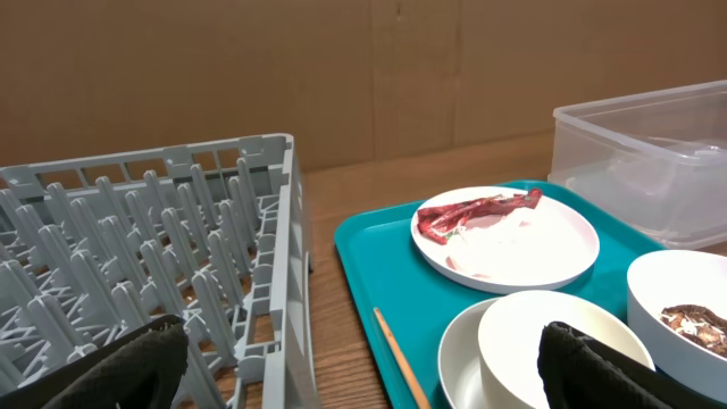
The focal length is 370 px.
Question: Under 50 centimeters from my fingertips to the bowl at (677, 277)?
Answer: Yes.

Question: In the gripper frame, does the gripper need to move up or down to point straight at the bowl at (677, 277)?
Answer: To aim directly at the bowl at (677, 277), the end effector must shift, in its own frame, down.

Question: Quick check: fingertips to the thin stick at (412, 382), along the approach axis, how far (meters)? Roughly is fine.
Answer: About 0.11 meters, forward only.

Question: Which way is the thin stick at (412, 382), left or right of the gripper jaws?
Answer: Right, no doubt.

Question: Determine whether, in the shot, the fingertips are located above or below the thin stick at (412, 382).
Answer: In the shot, the fingertips are above the thin stick at (412, 382).

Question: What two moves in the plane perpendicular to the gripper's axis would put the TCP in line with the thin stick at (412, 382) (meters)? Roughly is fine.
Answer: It's 0.03 meters to the right and 0.16 meters down in the gripper's frame.

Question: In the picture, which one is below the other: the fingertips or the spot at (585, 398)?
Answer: The spot at (585, 398) appears below the fingertips in the picture.

